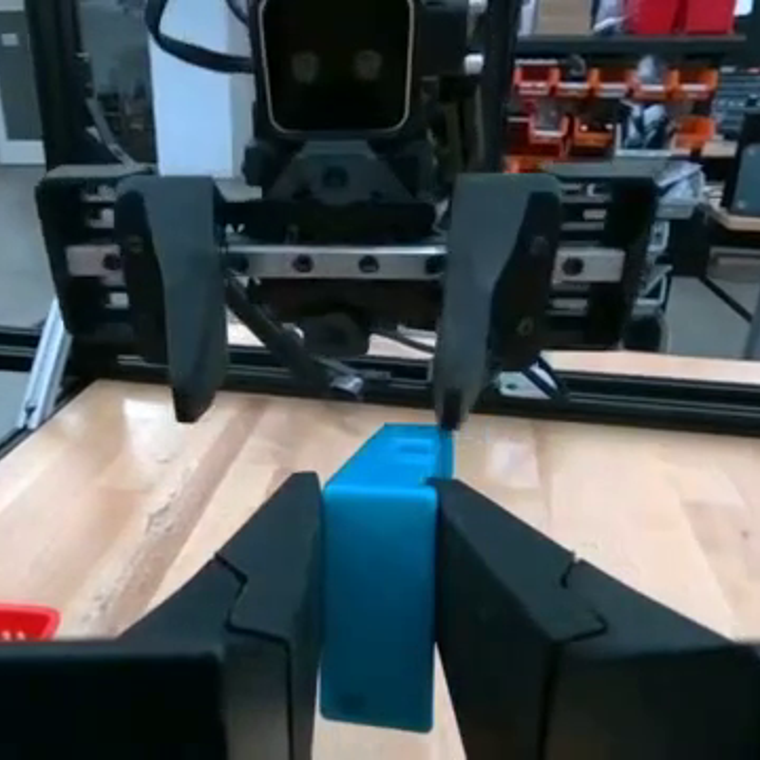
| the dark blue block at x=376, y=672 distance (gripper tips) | 1 in |
